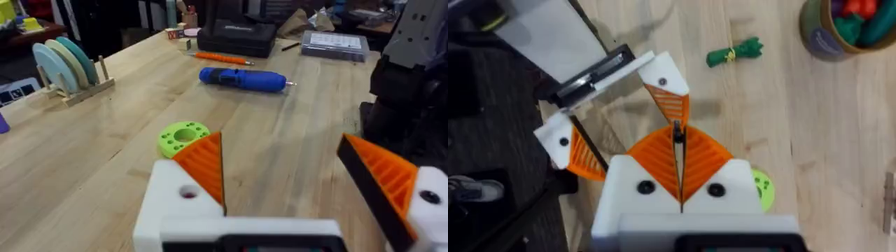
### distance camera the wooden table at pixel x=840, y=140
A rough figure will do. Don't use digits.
Fifty centimetres

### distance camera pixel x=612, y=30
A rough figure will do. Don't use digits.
Forty-five centimetres

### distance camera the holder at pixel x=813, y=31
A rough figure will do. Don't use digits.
Forty-three centimetres

